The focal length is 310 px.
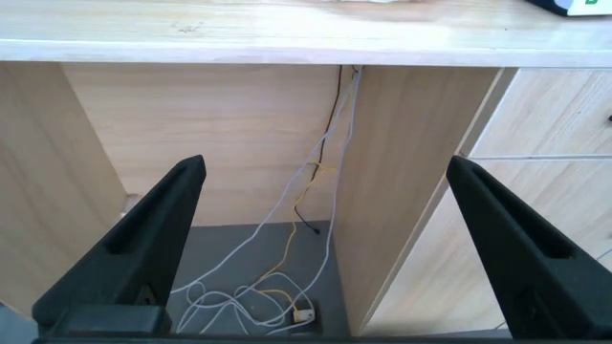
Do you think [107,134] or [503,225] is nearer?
[503,225]

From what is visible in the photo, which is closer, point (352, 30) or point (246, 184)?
point (352, 30)

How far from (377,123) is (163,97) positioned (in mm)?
553

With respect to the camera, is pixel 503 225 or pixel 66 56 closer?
pixel 503 225

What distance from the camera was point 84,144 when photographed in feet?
2.724

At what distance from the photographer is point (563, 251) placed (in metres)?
0.086

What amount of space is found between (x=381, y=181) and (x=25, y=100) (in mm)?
765

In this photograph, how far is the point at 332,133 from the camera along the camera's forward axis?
3.111 ft

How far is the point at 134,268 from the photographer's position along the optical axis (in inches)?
3.06

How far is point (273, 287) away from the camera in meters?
1.105

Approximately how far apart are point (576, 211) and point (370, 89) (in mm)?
484

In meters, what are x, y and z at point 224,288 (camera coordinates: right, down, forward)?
(-0.271, 0.358, 1.094)

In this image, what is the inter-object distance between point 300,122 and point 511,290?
858 millimetres

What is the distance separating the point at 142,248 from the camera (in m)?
0.084

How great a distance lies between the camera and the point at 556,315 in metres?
0.077

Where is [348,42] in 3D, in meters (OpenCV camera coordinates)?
(0.046, -0.142, 0.315)

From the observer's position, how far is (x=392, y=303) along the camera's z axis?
0.768 metres
